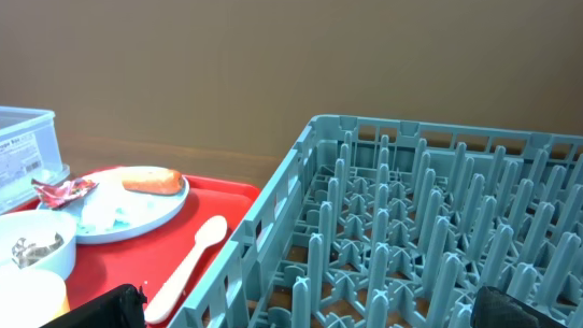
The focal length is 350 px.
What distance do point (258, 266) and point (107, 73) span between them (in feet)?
1.863

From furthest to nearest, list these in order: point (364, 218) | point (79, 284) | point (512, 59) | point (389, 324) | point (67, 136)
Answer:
point (67, 136)
point (512, 59)
point (364, 218)
point (79, 284)
point (389, 324)

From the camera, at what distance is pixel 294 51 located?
1.898ft

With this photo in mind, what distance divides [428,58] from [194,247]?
43.2cm

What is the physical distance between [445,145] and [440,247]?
27.3cm

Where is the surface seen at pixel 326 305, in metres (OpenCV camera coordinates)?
(0.033, 0.132, 0.317)

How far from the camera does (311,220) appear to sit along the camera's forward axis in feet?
1.412

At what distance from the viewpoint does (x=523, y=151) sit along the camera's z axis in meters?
0.509

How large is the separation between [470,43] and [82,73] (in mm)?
703

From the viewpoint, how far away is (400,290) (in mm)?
309

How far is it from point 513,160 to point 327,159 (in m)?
0.284

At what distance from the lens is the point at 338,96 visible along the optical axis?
59.0 cm

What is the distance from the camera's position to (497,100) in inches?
20.74

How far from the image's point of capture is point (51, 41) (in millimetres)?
693

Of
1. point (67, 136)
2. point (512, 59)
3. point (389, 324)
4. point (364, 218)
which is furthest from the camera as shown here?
point (67, 136)

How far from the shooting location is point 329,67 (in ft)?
1.882

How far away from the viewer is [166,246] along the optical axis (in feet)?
1.343

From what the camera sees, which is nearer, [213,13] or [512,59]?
[512,59]

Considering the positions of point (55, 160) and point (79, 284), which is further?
point (55, 160)

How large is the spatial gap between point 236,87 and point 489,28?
413mm

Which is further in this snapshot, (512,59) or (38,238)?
(512,59)

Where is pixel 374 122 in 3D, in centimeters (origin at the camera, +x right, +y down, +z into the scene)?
(13.1, -6.6, 54.5)

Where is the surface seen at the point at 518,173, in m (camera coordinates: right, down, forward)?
(0.346, 0.015, 0.511)
